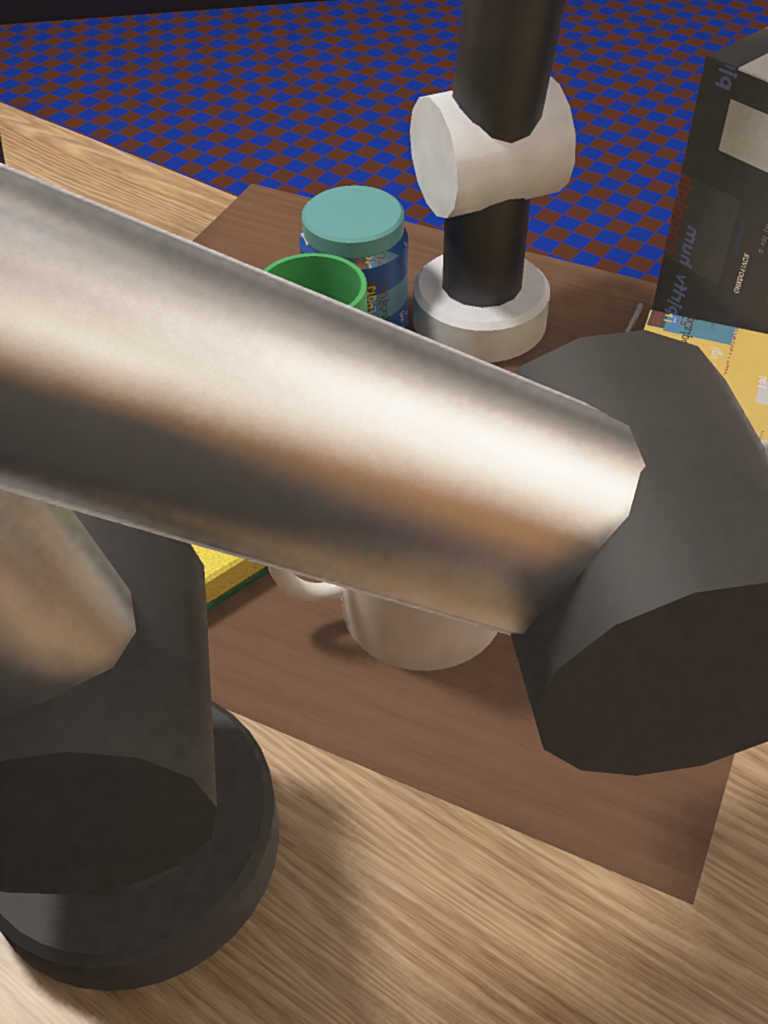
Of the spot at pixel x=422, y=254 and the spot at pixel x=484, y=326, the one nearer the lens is the spot at pixel x=484, y=326.
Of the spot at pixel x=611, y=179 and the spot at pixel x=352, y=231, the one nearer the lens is the spot at pixel x=352, y=231.
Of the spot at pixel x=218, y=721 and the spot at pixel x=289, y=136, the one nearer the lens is the spot at pixel x=218, y=721.
